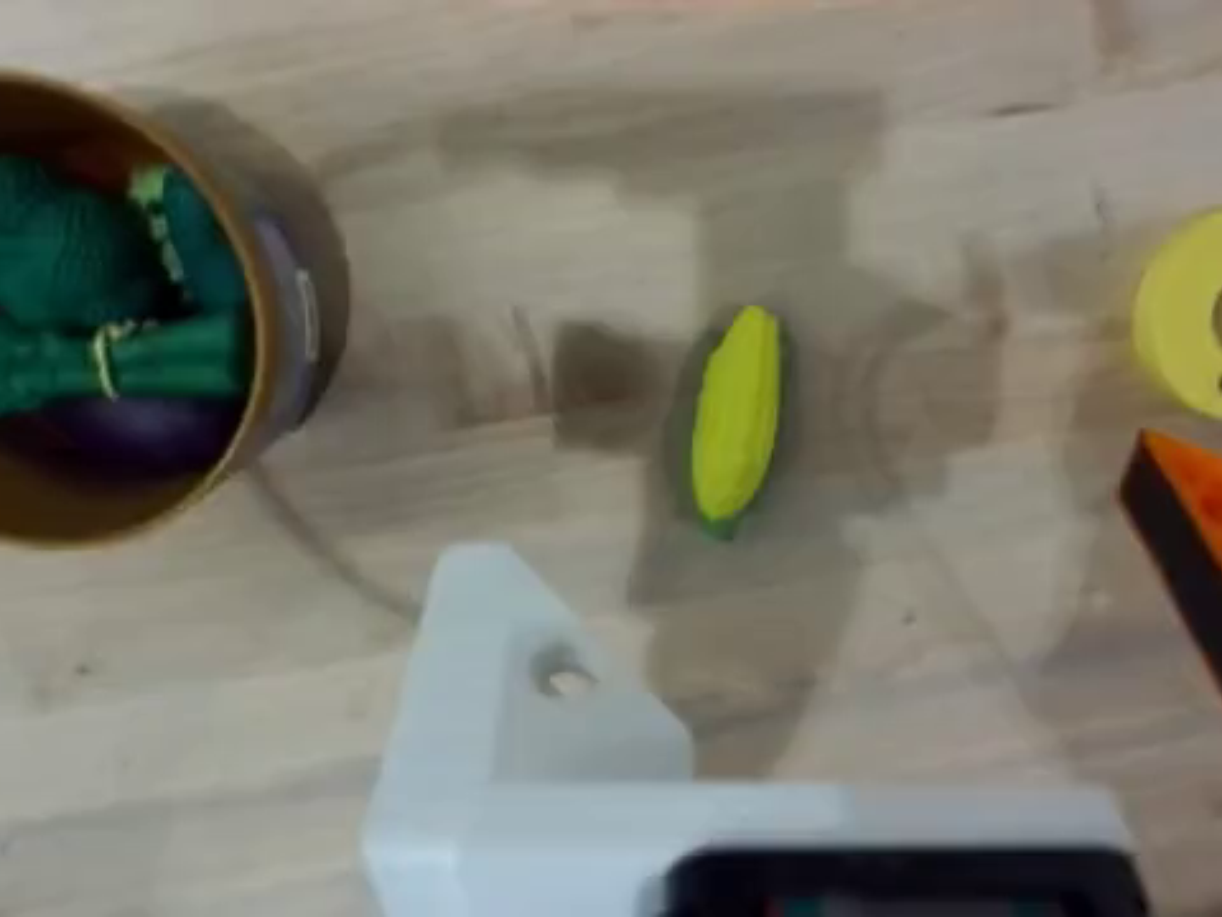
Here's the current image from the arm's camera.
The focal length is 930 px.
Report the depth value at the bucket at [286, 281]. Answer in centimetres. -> 32.0 centimetres
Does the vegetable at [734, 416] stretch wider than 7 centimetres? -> no
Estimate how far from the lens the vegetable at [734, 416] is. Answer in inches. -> 14.8 inches
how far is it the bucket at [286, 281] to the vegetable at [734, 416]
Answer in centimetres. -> 17.2 centimetres
